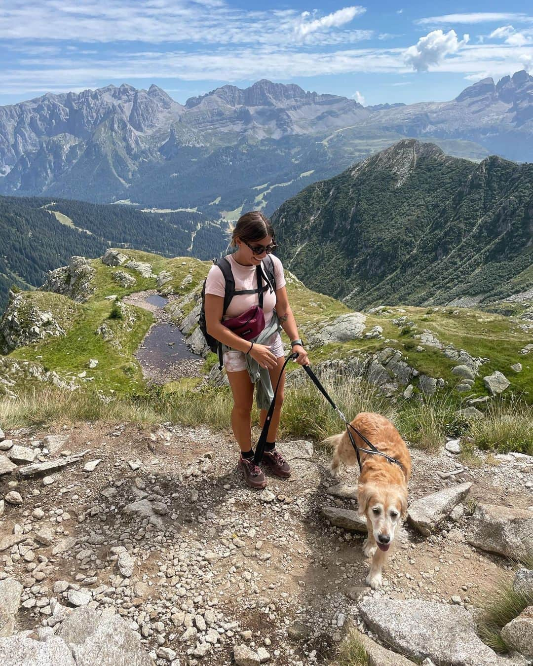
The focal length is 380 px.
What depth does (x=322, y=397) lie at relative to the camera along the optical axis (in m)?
7.44

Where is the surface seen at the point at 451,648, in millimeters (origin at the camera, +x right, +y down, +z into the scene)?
(1489, 2546, 3094)

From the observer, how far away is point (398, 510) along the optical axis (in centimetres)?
399

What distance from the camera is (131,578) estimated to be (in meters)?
4.02

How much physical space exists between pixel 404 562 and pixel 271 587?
5.15ft

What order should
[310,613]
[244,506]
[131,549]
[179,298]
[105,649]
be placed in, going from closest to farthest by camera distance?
1. [105,649]
2. [310,613]
3. [131,549]
4. [244,506]
5. [179,298]

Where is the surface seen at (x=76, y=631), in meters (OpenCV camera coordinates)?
(-1.58, 2.49, 3.20)

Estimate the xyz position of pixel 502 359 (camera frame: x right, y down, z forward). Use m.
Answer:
(9.31, 1.04, 15.15)

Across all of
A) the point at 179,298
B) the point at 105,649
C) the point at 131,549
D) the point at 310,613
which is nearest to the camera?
the point at 105,649

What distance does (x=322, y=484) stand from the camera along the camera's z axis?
5.73 meters

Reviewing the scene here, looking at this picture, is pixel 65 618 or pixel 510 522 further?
pixel 510 522

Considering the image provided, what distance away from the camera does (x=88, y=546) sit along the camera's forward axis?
4.43 m

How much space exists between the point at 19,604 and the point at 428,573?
417 centimetres

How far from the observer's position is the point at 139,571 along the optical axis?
4.14m

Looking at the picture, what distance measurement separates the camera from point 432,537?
15.5 ft

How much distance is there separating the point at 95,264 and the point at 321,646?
63200 mm

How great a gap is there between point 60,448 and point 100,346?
30.6 meters

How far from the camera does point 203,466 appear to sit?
19.5 ft

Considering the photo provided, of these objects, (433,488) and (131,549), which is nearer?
(131,549)

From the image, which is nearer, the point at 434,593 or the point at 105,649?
the point at 105,649

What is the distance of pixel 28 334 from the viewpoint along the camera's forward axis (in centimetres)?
3484

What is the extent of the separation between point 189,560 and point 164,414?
3630 mm

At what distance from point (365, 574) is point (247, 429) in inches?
87.3
